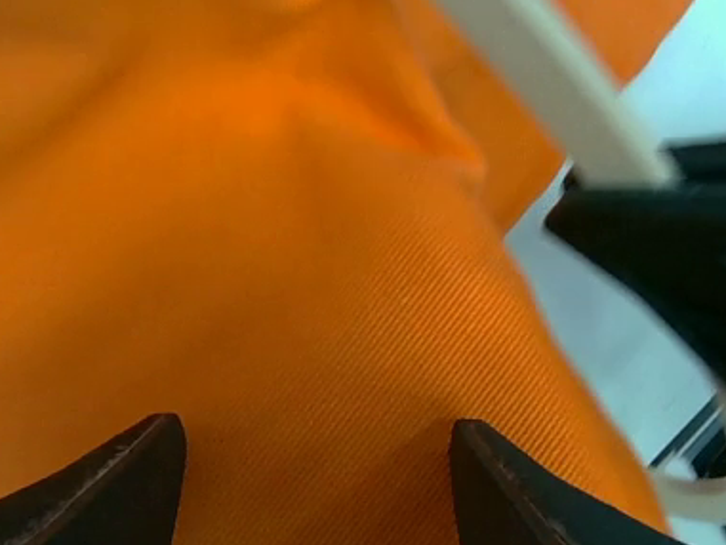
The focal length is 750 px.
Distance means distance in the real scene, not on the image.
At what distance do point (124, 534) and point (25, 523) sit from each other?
2.5cm

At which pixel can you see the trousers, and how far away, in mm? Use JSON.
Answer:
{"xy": [124, 260], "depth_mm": 180}

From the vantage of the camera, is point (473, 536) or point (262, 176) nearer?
point (473, 536)

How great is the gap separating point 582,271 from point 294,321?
207 millimetres

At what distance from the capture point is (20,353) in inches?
6.99

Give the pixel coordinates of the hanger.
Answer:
[496, 2]

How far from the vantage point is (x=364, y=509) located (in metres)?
0.154

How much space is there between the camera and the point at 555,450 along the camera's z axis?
147mm

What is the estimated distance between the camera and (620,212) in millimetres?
160

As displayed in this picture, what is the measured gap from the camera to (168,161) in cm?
18.2

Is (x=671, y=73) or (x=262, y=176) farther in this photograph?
(x=671, y=73)

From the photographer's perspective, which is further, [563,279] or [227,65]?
[563,279]

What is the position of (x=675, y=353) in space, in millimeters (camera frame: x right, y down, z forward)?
(151, 40, 360)

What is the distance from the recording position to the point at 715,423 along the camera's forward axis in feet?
1.216

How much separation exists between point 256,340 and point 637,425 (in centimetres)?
24.4

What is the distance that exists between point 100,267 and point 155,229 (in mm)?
16

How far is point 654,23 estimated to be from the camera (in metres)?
0.326

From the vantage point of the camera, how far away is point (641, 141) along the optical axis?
0.522 feet

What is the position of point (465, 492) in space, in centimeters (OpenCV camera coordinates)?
(1.9, 4.0, 13.1)
